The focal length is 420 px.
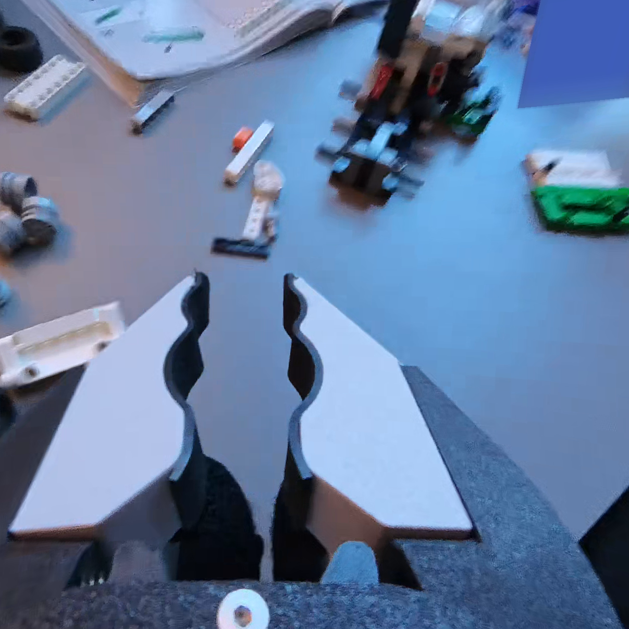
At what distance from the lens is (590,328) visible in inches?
10.32

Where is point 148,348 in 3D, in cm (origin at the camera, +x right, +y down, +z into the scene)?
(-4.1, 0.8, 9.5)

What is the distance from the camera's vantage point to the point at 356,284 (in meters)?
0.24

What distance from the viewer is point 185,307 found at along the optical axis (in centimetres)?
11.6

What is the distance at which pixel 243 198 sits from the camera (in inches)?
9.88

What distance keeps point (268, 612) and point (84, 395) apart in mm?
55

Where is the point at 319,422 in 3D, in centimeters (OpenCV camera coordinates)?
(0.0, 2.1, 8.2)

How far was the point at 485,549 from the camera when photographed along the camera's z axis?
0.07m

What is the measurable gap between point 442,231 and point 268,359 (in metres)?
0.14

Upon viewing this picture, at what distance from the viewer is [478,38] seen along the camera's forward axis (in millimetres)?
273

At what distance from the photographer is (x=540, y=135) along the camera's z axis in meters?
0.34

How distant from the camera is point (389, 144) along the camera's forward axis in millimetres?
288

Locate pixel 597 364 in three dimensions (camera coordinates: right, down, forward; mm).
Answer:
(146, 28, 251)

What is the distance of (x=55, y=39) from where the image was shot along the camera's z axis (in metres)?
0.28
